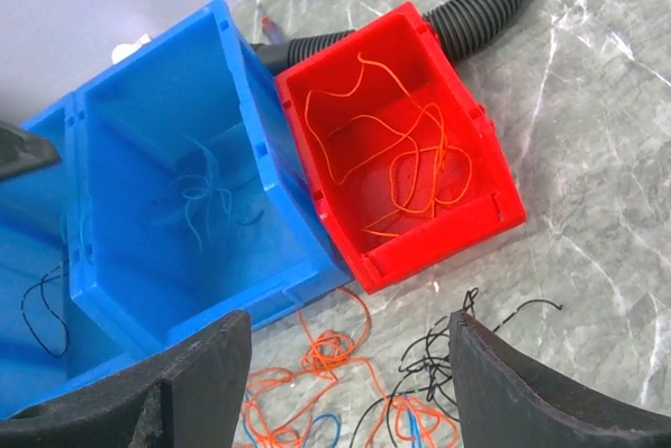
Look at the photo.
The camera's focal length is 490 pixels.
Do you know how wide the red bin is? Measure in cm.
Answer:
12.1cm.
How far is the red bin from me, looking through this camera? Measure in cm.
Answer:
32.8cm.
